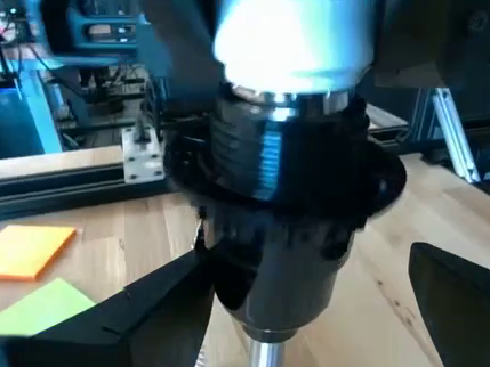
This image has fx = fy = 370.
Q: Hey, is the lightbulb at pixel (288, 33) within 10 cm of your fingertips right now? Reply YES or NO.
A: YES
